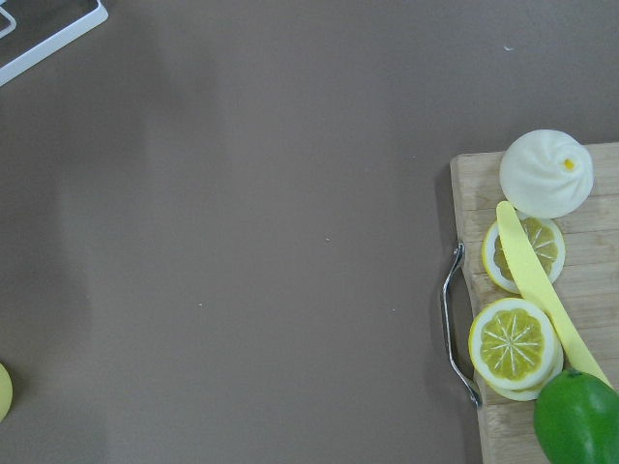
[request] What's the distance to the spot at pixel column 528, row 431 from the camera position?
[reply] It's 12.0in away.
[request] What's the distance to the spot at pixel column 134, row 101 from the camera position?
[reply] It's 12.9in away.
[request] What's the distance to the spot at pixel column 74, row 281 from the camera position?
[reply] It's 12.4in away.
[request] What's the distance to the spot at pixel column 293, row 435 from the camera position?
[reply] It's 12.4in away.
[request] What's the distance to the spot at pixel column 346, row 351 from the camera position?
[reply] It's 12.6in away.
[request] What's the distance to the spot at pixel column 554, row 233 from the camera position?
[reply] It's 12.3in away.
